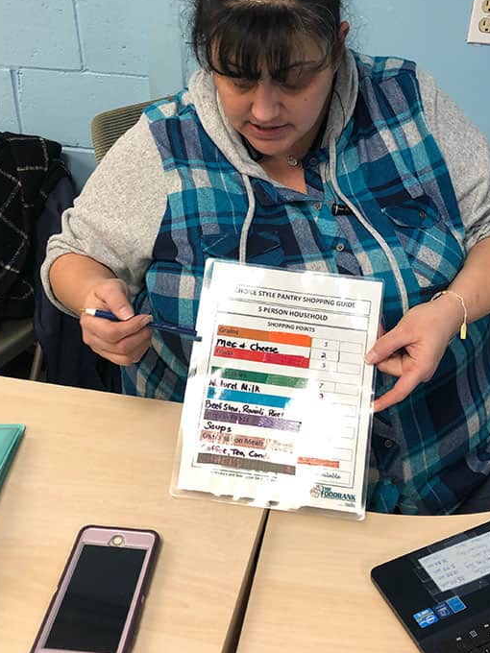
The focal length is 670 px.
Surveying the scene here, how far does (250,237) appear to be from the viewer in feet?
3.21

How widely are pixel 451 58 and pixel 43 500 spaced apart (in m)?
1.40

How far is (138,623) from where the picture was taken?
2.25ft

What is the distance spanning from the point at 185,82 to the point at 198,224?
33.8 inches

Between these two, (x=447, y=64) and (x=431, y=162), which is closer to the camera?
(x=431, y=162)

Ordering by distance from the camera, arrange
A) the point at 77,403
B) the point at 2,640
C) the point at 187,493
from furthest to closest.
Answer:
the point at 77,403 → the point at 187,493 → the point at 2,640

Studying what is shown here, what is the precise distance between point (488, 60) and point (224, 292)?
1167 mm

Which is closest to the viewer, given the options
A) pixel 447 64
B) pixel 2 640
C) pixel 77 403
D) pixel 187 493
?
pixel 2 640

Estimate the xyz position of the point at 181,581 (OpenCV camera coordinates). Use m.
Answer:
(-0.07, 0.27, 0.73)

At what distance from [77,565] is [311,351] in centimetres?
34

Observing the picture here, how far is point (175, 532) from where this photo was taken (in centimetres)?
78

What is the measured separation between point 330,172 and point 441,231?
19cm

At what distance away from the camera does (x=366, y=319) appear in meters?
0.80

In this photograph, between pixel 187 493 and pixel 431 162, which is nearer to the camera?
pixel 187 493

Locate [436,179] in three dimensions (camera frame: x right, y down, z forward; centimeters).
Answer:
(30, -23, 102)

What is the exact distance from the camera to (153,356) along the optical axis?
1077mm

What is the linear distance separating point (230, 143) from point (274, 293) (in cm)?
30

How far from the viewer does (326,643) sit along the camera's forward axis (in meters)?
0.67

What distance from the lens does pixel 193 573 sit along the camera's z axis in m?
0.73

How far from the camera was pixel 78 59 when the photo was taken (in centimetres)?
171

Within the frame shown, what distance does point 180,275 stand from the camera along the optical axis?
3.21ft

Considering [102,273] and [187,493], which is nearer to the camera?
[187,493]

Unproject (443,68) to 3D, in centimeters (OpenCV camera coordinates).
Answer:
(50, -65, 163)
